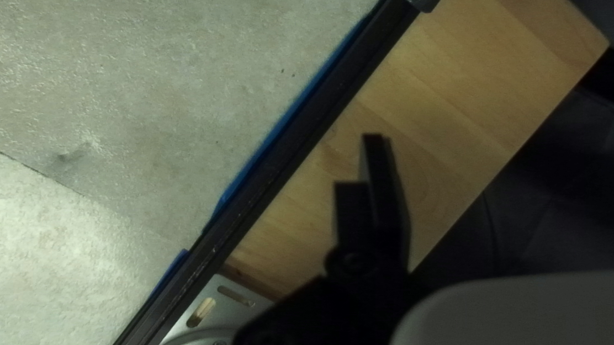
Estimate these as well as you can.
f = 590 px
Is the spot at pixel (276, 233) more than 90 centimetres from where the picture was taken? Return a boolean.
false

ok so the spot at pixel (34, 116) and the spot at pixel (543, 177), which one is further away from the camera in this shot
the spot at pixel (543, 177)

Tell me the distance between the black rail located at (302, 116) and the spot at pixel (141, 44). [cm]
10.5 centimetres

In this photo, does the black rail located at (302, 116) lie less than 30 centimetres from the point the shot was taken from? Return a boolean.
false

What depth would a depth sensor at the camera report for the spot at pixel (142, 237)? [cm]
39.5 centimetres

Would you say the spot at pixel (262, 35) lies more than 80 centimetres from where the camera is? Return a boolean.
false

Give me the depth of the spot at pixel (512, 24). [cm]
38.4 centimetres

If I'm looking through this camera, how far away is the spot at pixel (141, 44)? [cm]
34.2 centimetres

